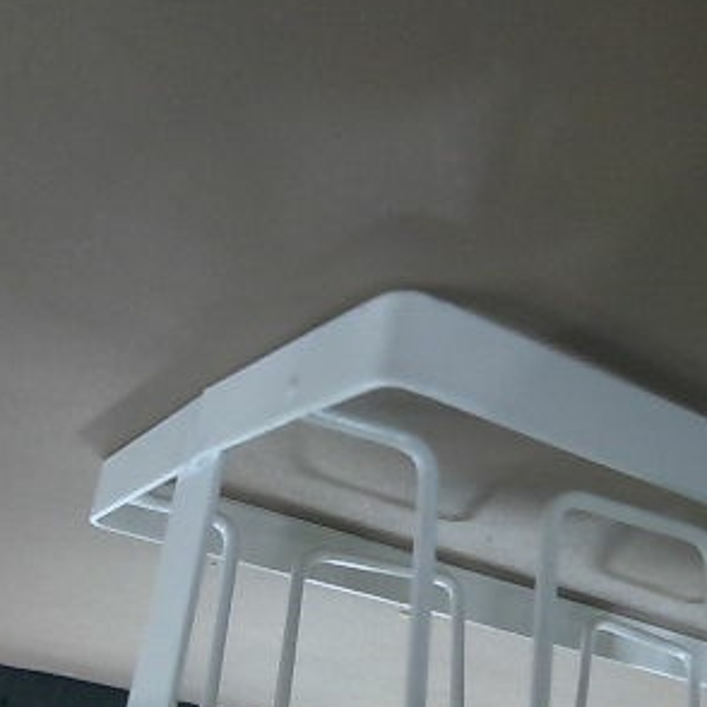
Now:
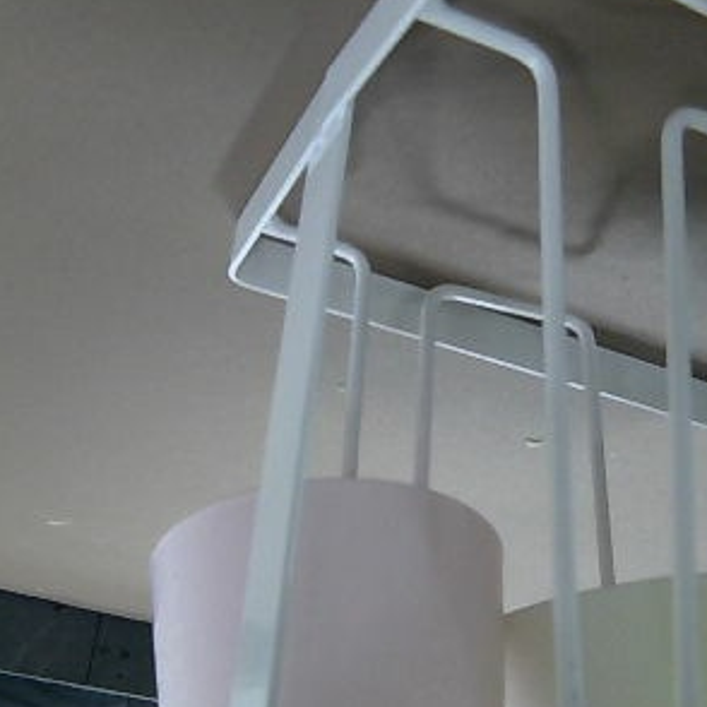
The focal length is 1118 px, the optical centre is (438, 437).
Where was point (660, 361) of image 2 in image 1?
[533, 585]
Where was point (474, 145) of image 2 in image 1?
[346, 450]
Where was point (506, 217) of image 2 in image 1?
[382, 492]
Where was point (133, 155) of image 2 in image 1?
out of view
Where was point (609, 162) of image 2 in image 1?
[479, 475]
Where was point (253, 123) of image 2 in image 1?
[121, 411]
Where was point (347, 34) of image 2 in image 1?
[214, 373]
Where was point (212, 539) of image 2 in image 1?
out of view
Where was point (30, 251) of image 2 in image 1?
out of view
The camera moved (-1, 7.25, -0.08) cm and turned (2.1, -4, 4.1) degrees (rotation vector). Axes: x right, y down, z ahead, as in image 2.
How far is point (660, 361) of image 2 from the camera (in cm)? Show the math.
Same point in image 1: (533, 585)
Lens distortion: small
With the camera's turn undone = (533, 585) rotated by (-2.1, 4, -4.1) degrees = (625, 618)
Shift in y = 618 − 361 = 257 px
Pixels from centre = 618 − 437 = 181 px
Depth = (focal length × move down − pixels from centre × move ahead) / shift = (1118 × 7.25 − 181 × (-0.08)) / 257 = (8105.5 − (-14.48)) / 257 = 8119.98 / 257 = 31.6 cm
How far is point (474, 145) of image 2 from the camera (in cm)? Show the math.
Same point in image 1: (346, 450)
Lens distortion: small
With the camera's turn undone = (346, 450) rotated by (-2.1, 4, -4.1) degrees = (427, 495)
Shift in y = 495 − 145 = 350 px
Pixels from centre = 495 − 437 = 58 px
Depth = (focal length × move down − pixels from centre × move ahead) / shift = (1118 × 7.25 − 58 × (-0.08)) / 350 = (8105.5 − (-4.64)) / 350 = 8110.14 / 350 = 23.2 cm
